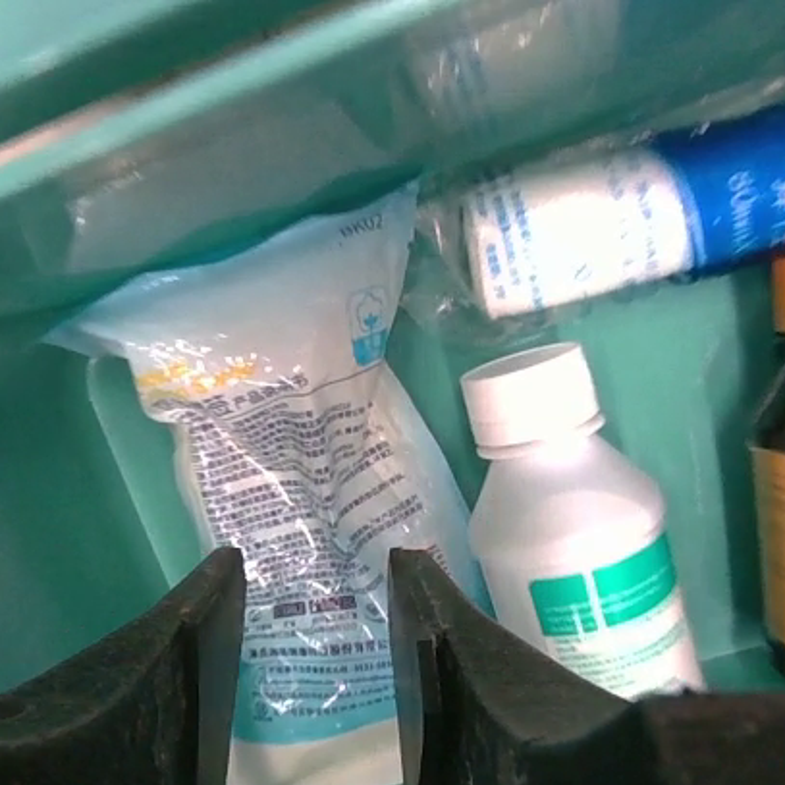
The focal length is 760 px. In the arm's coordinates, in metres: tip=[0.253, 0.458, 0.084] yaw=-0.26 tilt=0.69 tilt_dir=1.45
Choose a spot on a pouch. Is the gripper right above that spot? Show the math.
Pouch: at (309, 444)
Where the gripper would land: (336, 511)
Gap right in the picture ≈ -0.006 m
Gap up in the picture ≈ 0.017 m
Picture right, in the arm's axes = (cos(yaw), sin(yaw)) = (cos(-0.26), sin(-0.26)) = (0.966, -0.257)
Picture up, in the arm's axes = (-sin(yaw), cos(yaw)) = (0.257, 0.966)
Move = gap right × picture right + gap up × picture up = -0.006 × (0.966, -0.257) + 0.017 × (0.257, 0.966) = (-0.001, 0.018) m
Goal = tip + move = (0.253, 0.458) + (-0.001, 0.018) = (0.252, 0.476) m
Distance to move = √((-0.001)² + 0.018²) = 0.018 m
Lined up (within 0.02 m)? 0.018 < 0.02, so yes
